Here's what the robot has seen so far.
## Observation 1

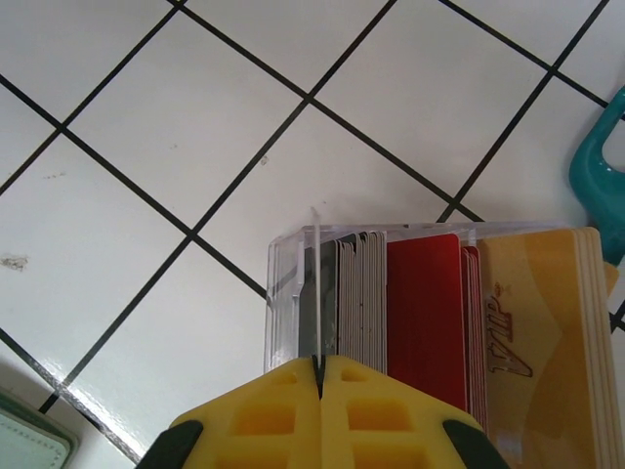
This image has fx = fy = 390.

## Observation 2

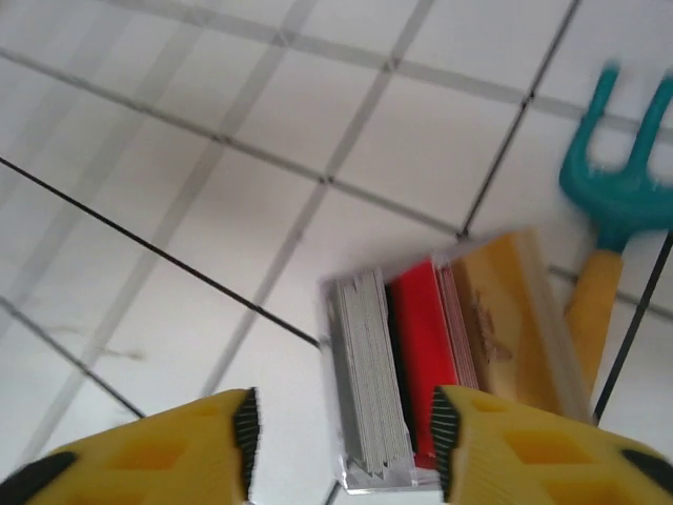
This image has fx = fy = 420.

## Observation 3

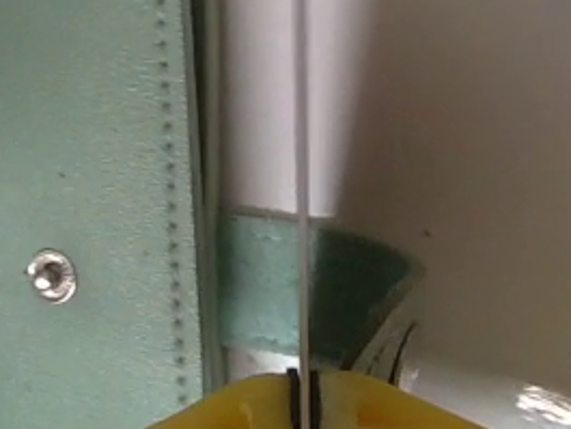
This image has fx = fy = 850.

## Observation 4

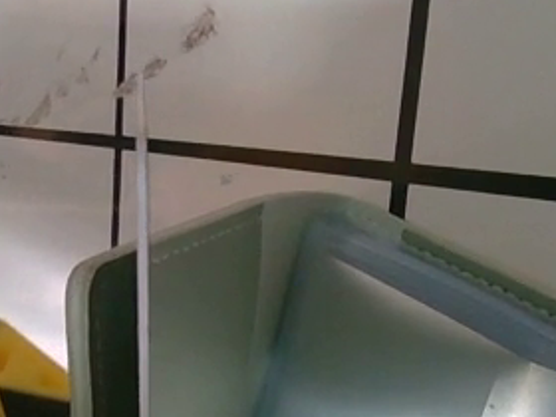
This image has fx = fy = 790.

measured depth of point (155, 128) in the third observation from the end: 355 millimetres.
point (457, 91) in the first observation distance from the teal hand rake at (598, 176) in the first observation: 86 millimetres.
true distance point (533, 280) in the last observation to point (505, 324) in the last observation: 9 millimetres.
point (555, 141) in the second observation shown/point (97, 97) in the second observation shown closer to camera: Point (555, 141) in the second observation shown.
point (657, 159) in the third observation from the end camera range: 234 millimetres.
